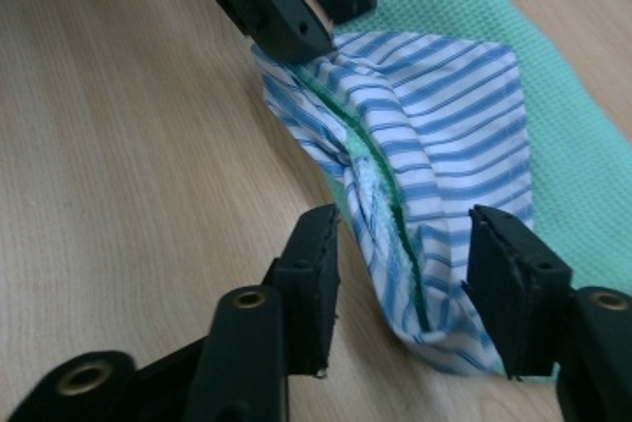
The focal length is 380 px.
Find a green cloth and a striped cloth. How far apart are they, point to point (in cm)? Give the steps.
Green cloth: pixel (617, 224), depth ~ 14.8 cm
Striped cloth: pixel (409, 130), depth ~ 13.0 cm
Difference across the image ~ 8.9 cm
Depth difference = 14.8 - 13.0 = 1.8 cm
Total distance = sqrt(difference across the image**2 + depth difference**2) = sqrt(8.9**2 + 1.8**2) = 9.1 cm
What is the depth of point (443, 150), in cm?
15.0
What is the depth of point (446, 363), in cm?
12.5
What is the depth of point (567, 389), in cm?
6.6
